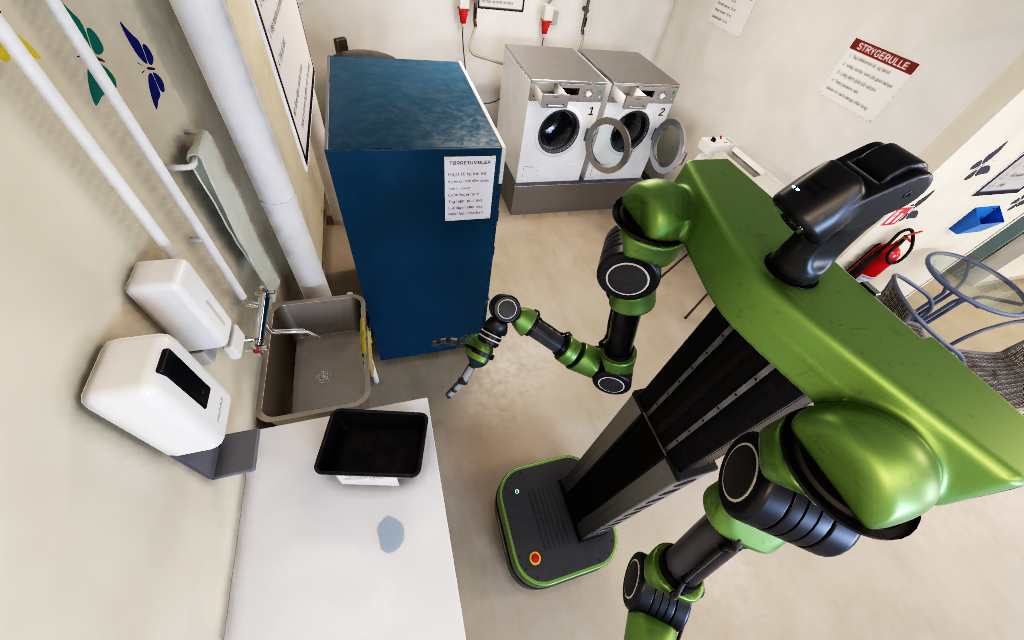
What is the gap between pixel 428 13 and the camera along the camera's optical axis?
301.8 centimetres

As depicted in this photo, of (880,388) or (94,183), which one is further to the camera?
(94,183)

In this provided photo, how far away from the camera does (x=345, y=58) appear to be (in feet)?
5.817

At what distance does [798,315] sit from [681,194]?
0.266m

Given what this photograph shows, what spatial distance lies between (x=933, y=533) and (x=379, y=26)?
5.020m

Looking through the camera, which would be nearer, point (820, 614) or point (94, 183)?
point (94, 183)

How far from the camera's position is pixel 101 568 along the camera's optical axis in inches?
23.84

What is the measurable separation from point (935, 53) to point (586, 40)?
2499 millimetres

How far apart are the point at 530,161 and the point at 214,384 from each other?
9.274ft

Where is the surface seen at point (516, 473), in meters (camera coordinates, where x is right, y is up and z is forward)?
(0.021, -0.721, 1.750)

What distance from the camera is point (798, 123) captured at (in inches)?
101.07

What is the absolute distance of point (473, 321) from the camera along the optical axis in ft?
7.323

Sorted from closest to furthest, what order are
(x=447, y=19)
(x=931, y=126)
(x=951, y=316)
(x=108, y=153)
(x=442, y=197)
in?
(x=108, y=153), (x=442, y=197), (x=931, y=126), (x=447, y=19), (x=951, y=316)

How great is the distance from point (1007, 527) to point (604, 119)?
11.638ft

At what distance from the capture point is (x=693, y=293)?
3.080m

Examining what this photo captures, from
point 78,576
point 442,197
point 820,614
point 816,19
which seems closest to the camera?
point 78,576

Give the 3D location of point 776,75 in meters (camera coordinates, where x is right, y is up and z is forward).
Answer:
(1.889, 1.747, 2.663)

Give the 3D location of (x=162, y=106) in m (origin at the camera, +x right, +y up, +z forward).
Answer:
(-0.907, 0.554, 0.967)

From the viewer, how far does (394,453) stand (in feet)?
3.962

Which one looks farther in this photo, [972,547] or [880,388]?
[972,547]

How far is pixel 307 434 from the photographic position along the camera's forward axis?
1.214 m

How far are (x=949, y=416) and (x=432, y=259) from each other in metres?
1.658

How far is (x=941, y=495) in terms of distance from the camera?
379 millimetres
